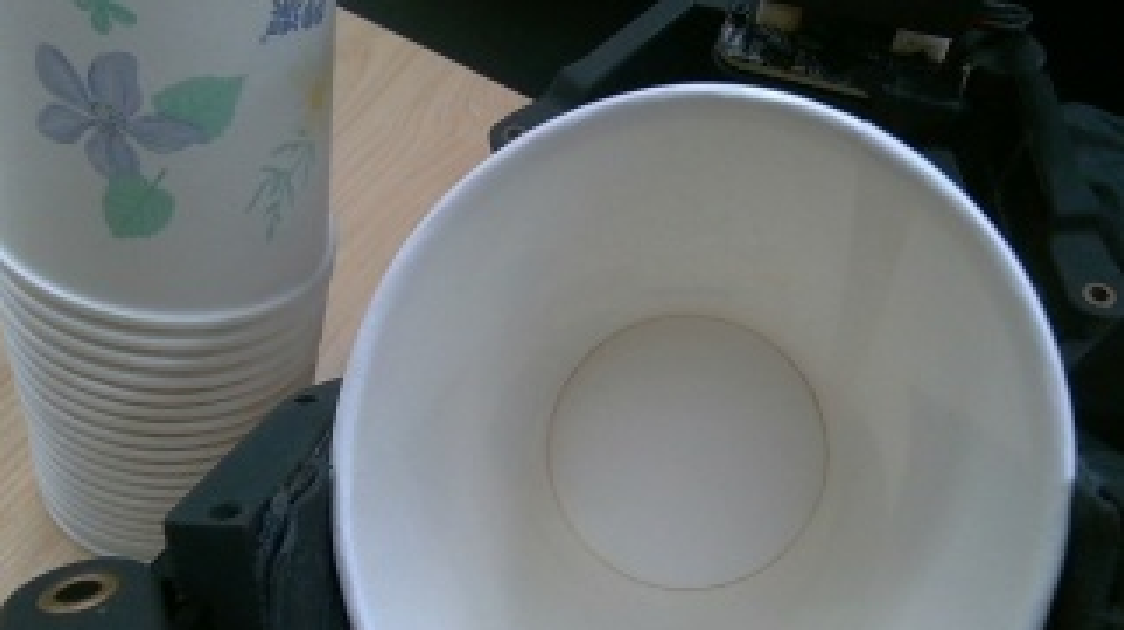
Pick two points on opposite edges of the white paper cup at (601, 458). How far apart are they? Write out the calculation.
Physical size ≈ 7.4 cm
Edges: (334, 458), (1073, 458)
Size in the image = 1073 − 334 = 739 px
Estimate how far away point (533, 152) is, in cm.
7.9
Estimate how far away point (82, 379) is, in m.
0.16
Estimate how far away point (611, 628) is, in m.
0.11
